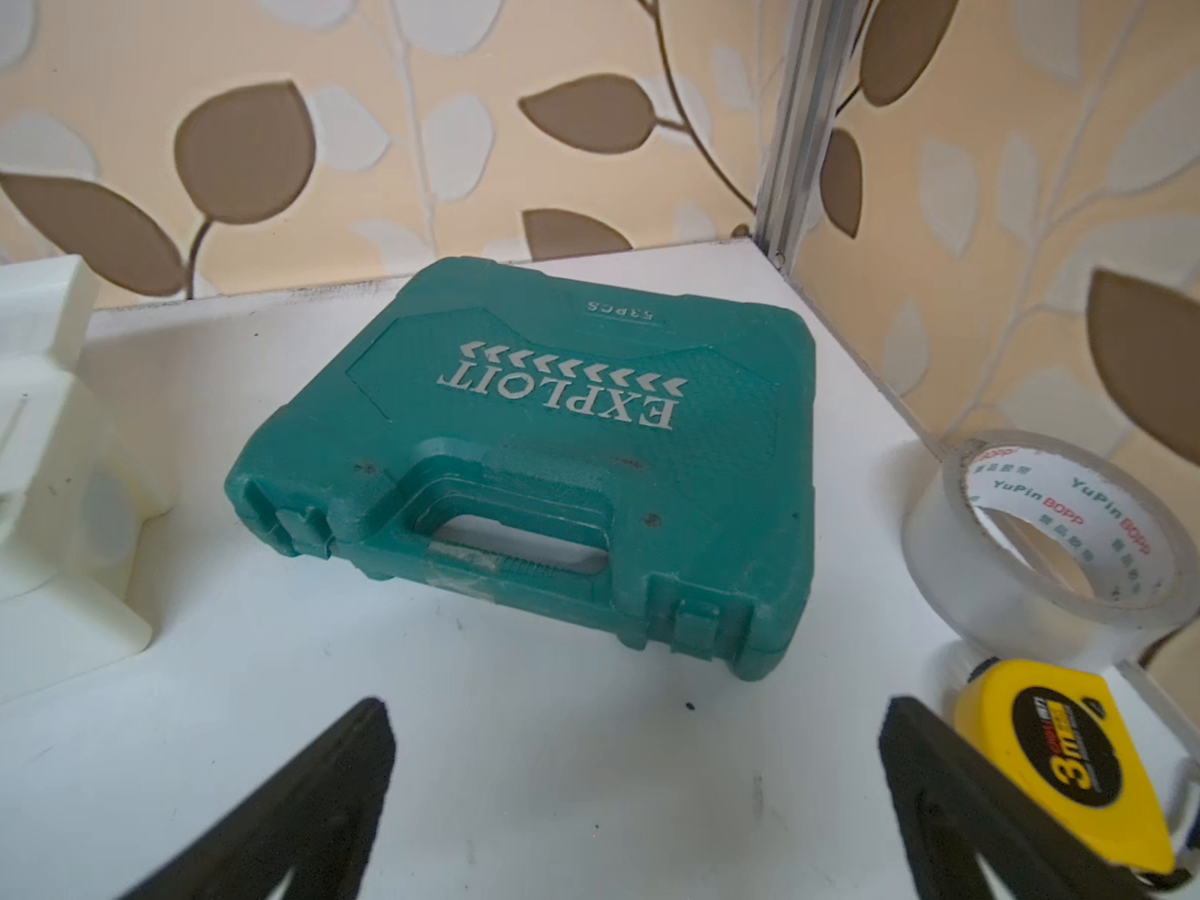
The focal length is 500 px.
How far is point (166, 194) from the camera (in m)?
0.365
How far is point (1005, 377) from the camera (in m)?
0.283
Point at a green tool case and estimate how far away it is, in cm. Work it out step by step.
Location: (588, 414)
Edges: (319, 373), (813, 507)
Size in the image = √((813 - 319)² + (507 - 373)²) = 512 px
Physical size ≈ 24.1 cm
Distance from the camera = focal length × physical size / size in the image = 500 × 24.1 / 512 = 23.5 cm
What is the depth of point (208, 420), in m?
0.304
